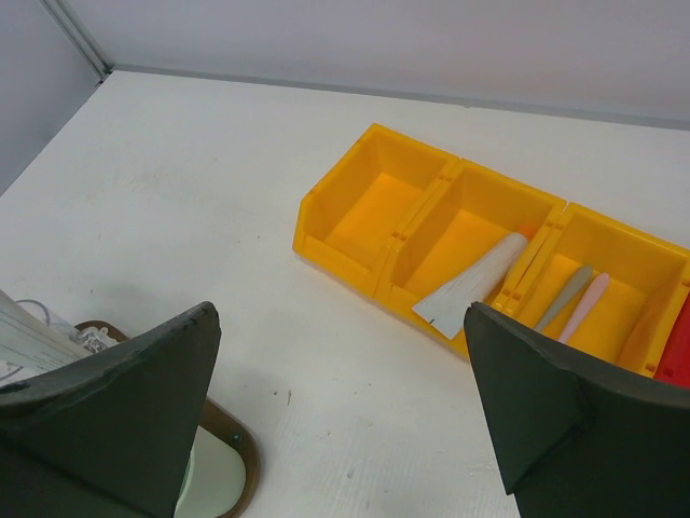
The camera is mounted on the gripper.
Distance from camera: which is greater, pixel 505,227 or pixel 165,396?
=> Pixel 505,227
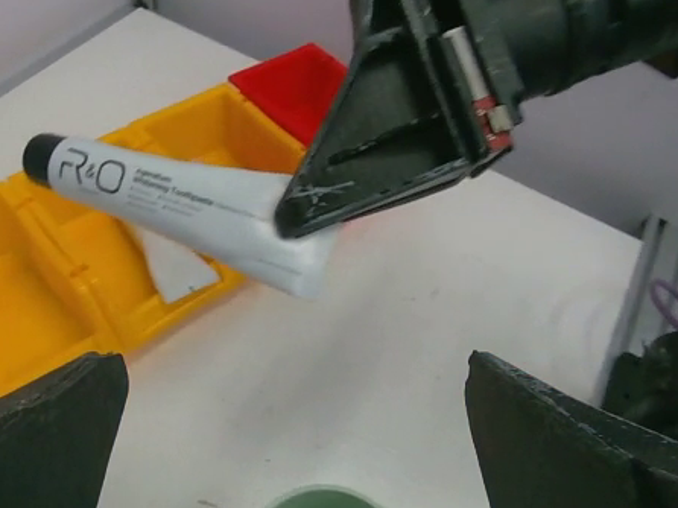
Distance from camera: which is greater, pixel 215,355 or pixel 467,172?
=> Pixel 215,355
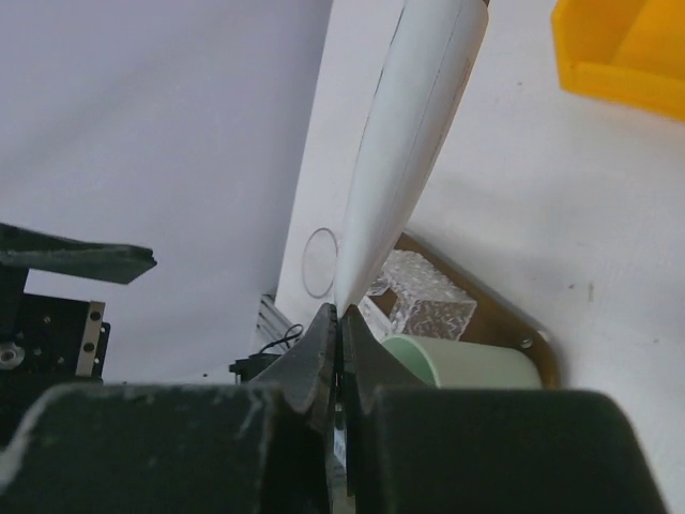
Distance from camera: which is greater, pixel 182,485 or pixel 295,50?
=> Pixel 295,50
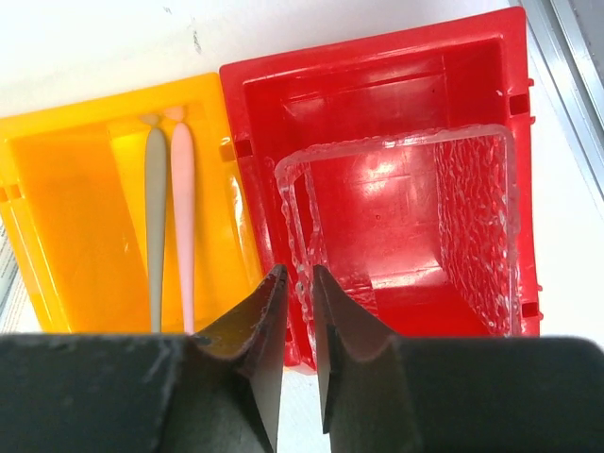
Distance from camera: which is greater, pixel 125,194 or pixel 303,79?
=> Pixel 125,194
